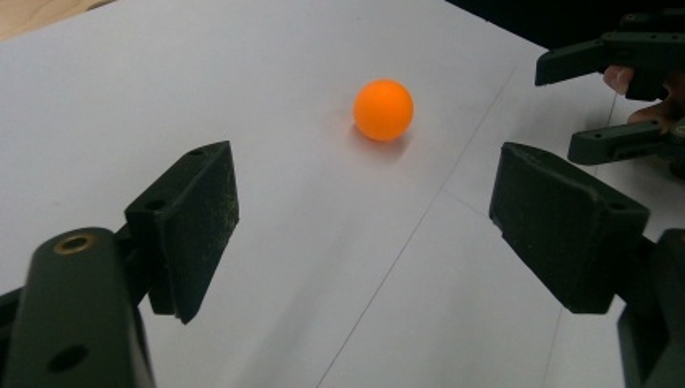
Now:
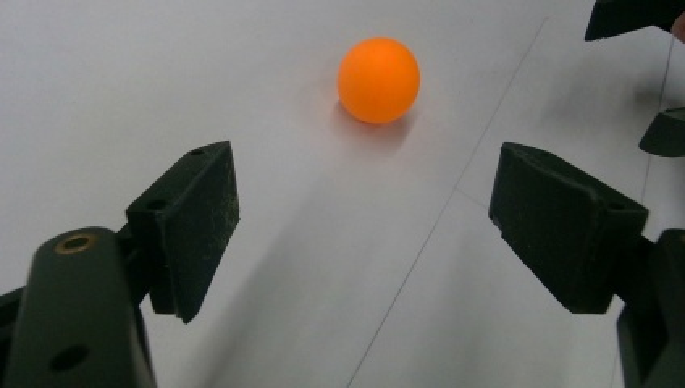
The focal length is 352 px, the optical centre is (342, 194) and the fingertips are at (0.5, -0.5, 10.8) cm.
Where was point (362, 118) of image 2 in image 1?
[371, 136]
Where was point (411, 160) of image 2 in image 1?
[407, 169]
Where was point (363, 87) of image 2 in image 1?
[372, 113]
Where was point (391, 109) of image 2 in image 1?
[393, 129]
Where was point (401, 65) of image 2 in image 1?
[400, 98]
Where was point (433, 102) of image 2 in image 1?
[426, 126]
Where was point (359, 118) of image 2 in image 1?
[368, 136]
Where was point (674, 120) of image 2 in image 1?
[585, 139]
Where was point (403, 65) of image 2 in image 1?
[401, 98]
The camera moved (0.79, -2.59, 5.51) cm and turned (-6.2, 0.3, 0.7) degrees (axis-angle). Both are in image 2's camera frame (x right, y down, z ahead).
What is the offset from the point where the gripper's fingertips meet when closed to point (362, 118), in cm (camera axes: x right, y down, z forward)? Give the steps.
Same point in image 1: (371, 136)
Lens distortion: small
Corrected for the turn = (371, 136) rotated by (6.2, -0.3, -0.7) degrees = (369, 96)
Shift in y = 96 - 118 = -22 px
Pixels from centre = 96 - 194 = -98 px
Depth = (focal length × move down - pixels from centre × move ahead) / shift = (352 × (-2.59) - (-98) × 5.51) / (-22) = (-911.68 - (-539.98)) / (-22) = -371.7 / (-22) = 16.9 cm
Right of the camera = (x - centre x) × depth / focal length = (362 - 342) × 16.9 / 352 = 1.0 cm
Down from the camera = (y - centre y) × depth / focal length = (118 - 194) × 16.9 / 352 = -3.6 cm
From the fingertips = (right, down, depth) - fingertips = (1.0, -3.6, 16.9) - (0.5, -0.5, 10.8) = (0.5, -3.1, 6.1) cm
Is that point where the fingertips would close? no
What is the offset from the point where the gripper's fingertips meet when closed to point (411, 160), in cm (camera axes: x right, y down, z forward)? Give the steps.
Same point in image 1: (407, 169)
Lens distortion: small
Corrected for the turn = (407, 169) rotated by (6.2, -0.3, -0.7) degrees = (405, 130)
Shift in y = 130 - 160 = -30 px
Pixels from centre = 130 - 194 = -64 px
Depth = (focal length × move down - pixels from centre × move ahead) / shift = (352 × (-2.59) - (-64) × 5.51) / (-30) = (-911.68 - (-352.64)) / (-30) = -559.04 / (-30) = 18.6 cm
Right of the camera = (x - centre x) × depth / focal length = (411 - 342) × 18.6 / 352 = 3.6 cm
Down from the camera = (y - centre y) × depth / focal length = (160 - 194) × 18.6 / 352 = -1.8 cm
From the fingertips = (right, down, depth) - fingertips = (3.6, -1.8, 18.6) - (0.5, -0.5, 10.8) = (3.1, -1.3, 7.8) cm
Is that point where the fingertips would close? no
